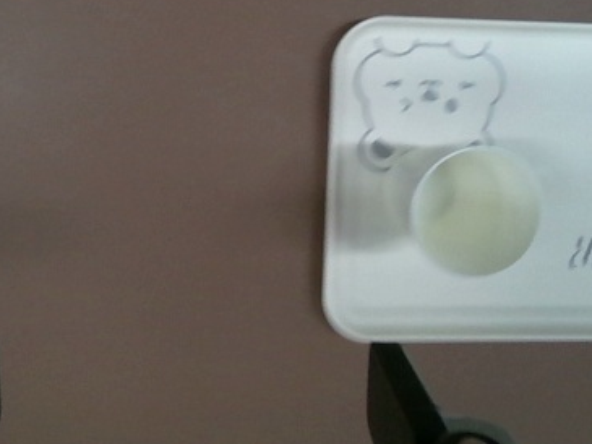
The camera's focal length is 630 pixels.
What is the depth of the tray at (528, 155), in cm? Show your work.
Real span: about 22.3 cm
Edges: (528, 23), (528, 341)
Apparent span = 341 - 23 = 318 px
Depth = focal length * real span / apparent span = 630 * 22.3 / 318 = 44.2 cm
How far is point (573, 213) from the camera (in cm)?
44.2
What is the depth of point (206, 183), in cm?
42.6
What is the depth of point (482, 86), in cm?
42.7
